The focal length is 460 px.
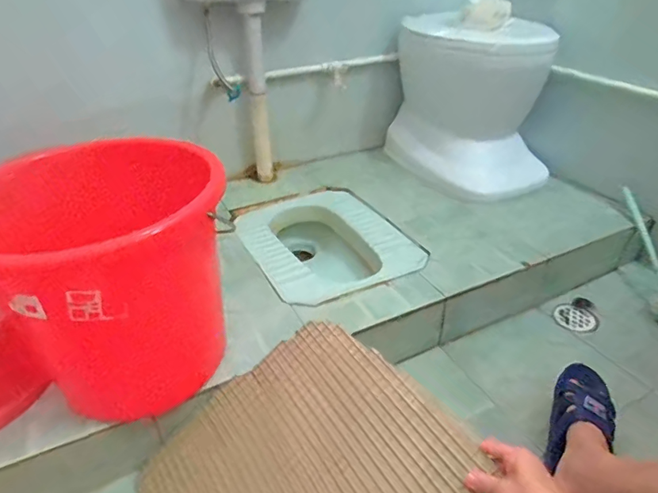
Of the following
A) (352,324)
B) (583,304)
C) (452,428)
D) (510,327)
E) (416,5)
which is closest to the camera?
(452,428)

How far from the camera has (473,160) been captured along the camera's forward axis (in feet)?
4.67

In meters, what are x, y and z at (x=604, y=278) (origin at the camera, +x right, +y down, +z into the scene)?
(0.680, 0.079, 1.131)

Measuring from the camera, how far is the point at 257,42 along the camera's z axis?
3.931 feet

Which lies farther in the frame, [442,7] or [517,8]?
[517,8]

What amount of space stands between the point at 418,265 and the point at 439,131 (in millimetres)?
576

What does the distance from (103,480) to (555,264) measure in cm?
108.4

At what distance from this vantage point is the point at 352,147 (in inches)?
64.37

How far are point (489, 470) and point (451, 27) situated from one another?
1144 mm

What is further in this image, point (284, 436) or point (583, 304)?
point (583, 304)

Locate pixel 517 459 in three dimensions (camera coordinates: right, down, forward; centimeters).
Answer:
(20.9, 23.7, 50.8)

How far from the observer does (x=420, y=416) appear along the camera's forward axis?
0.60 metres

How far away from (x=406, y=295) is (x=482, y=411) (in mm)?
261

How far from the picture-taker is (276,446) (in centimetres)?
68.6

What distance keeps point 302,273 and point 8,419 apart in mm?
595

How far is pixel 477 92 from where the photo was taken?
4.645 feet

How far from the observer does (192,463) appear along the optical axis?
0.73m

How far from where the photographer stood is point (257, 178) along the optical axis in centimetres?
137.6

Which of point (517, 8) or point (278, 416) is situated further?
point (517, 8)

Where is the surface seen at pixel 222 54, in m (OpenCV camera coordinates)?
(-0.274, -0.495, 1.180)

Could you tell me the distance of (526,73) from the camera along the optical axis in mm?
1295

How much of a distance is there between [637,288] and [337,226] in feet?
2.47

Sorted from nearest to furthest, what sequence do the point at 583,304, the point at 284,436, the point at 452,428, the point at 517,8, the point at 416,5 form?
the point at 452,428, the point at 284,436, the point at 583,304, the point at 416,5, the point at 517,8
